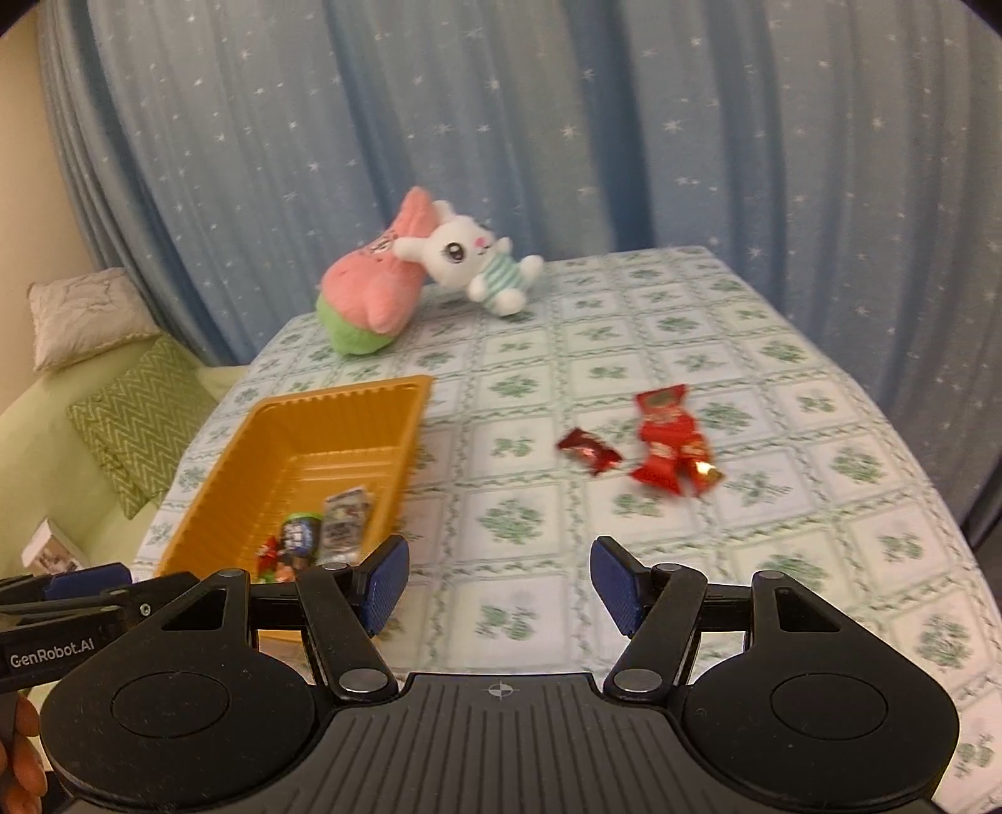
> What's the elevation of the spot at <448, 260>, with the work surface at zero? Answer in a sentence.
Its height is 9.9cm.
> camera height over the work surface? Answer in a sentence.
The camera is at 27.9cm.
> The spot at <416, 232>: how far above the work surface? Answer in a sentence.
Its height is 13.4cm.
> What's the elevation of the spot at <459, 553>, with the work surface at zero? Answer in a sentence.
It's 0.0cm up.
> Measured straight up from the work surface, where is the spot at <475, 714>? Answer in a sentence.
It's 22.1cm up.
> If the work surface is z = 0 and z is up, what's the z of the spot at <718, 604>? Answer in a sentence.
Its height is 19.4cm.
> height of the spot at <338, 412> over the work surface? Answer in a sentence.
It's 4.2cm up.
